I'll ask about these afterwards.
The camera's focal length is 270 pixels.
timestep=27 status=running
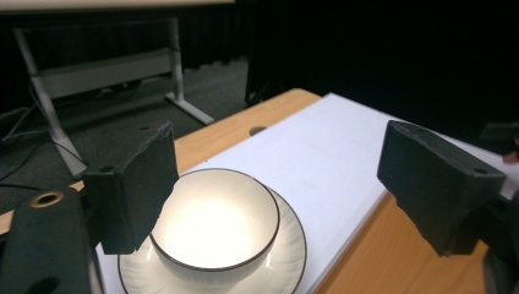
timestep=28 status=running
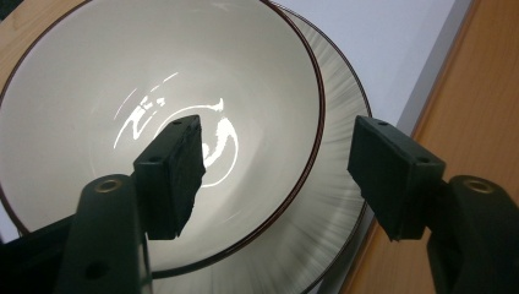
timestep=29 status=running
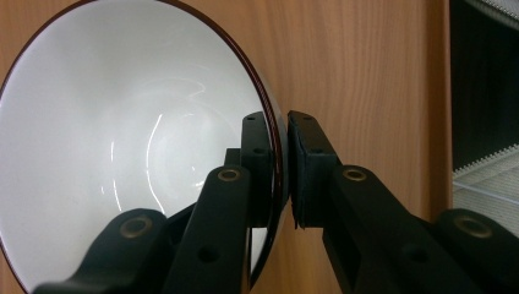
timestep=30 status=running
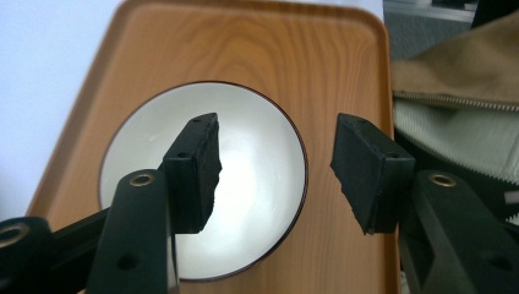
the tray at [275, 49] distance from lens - 26 centimetres
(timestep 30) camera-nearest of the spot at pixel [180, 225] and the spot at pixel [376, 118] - the spot at pixel [180, 225]
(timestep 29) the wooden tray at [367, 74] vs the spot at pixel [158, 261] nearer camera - the spot at pixel [158, 261]
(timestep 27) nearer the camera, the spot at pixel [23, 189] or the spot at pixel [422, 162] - the spot at pixel [422, 162]
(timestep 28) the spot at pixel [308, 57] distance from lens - 10 centimetres
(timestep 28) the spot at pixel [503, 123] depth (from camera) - 16 centimetres
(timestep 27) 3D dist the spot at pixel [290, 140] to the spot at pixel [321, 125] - 9 centimetres
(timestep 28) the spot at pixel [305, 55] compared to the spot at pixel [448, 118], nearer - the spot at pixel [305, 55]
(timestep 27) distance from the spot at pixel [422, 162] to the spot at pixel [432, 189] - 1 centimetre
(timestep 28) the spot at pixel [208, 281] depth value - 12 centimetres
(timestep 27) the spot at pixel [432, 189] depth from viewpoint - 8 centimetres
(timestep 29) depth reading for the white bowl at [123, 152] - 15 centimetres
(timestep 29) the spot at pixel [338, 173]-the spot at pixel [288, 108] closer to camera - the spot at pixel [338, 173]
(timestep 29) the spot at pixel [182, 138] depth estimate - 14 centimetres
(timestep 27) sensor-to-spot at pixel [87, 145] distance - 154 centimetres
